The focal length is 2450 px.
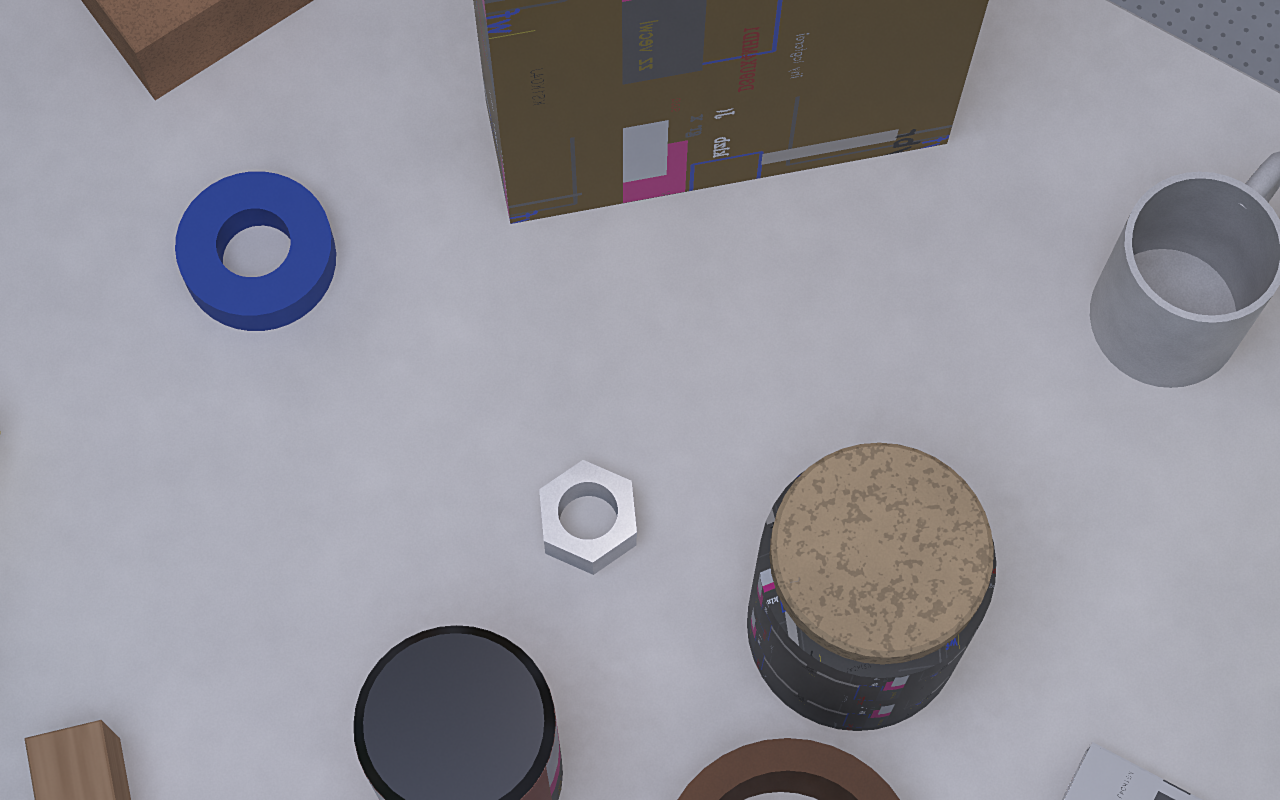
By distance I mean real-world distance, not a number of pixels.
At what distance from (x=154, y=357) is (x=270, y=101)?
0.425 feet

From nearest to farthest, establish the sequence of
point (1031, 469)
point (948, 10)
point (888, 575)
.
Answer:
point (888, 575), point (948, 10), point (1031, 469)

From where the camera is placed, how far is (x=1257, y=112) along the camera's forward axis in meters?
1.093

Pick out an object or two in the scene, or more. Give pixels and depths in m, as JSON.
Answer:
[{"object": "jar", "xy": [869, 585], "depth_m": 0.892}, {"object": "nut", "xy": [582, 486], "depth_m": 1.020}]

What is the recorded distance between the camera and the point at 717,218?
42.33 inches

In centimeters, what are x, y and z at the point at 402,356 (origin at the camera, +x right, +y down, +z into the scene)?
(-10.2, -1.9, 105.4)

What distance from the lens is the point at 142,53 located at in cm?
105.2

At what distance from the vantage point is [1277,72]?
6.161 ft

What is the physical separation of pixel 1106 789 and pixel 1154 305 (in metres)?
0.195

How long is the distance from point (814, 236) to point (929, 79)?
0.305ft

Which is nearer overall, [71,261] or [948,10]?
[948,10]

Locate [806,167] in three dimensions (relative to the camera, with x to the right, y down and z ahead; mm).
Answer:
(73, -103, 1080)

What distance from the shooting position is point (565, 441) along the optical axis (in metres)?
1.042

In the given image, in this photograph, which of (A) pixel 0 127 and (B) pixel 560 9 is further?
(A) pixel 0 127

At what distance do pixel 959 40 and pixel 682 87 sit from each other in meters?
0.115

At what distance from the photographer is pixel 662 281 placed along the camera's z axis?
1066mm

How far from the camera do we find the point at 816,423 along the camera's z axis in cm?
104.5

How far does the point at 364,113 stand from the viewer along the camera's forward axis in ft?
3.579
